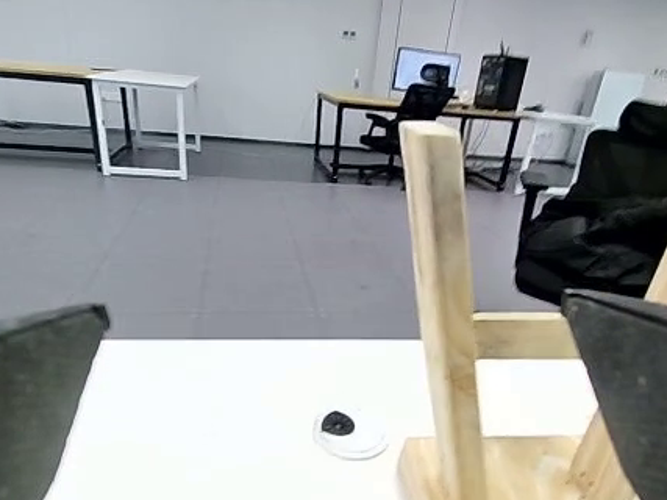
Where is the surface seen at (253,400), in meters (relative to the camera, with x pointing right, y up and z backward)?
(-0.070, -0.133, -0.402)

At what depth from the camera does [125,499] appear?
29.8cm

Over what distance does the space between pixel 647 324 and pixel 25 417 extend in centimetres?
9.4

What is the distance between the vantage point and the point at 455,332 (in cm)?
25.0

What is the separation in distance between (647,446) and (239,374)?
39.4cm

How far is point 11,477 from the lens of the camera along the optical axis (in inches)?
2.40

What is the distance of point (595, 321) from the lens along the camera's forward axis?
0.087 metres

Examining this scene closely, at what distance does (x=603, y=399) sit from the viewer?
0.087 m

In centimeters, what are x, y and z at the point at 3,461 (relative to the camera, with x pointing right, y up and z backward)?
(-4.5, -2.9, -6.0)

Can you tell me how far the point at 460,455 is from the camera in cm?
27.0

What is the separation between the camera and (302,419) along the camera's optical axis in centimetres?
38.8

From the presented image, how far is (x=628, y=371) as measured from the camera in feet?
0.253

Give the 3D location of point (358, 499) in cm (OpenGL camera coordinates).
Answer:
(1.8, -17.5, -31.9)

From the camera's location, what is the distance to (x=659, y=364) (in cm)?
7.0
